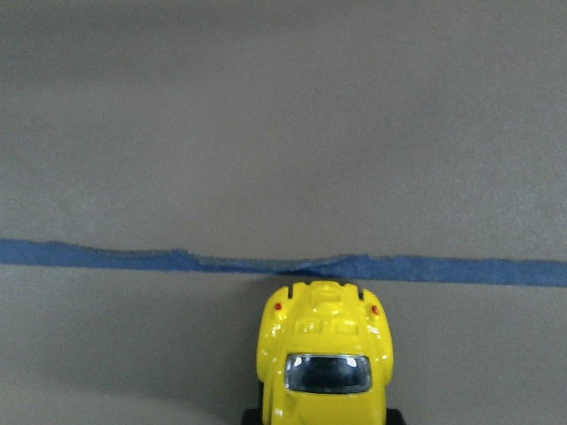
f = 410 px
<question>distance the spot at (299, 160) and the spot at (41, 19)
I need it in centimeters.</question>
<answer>~11.1cm</answer>
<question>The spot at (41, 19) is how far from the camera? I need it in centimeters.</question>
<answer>About 15.3cm.</answer>
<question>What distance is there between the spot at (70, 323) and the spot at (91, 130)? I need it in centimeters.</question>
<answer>Just about 8.1cm.</answer>
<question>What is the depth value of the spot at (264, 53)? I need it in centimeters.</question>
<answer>Around 15.1cm.</answer>
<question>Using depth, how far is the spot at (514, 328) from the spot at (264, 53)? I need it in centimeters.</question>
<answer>approx 14.4cm</answer>
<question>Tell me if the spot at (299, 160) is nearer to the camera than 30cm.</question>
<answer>yes</answer>
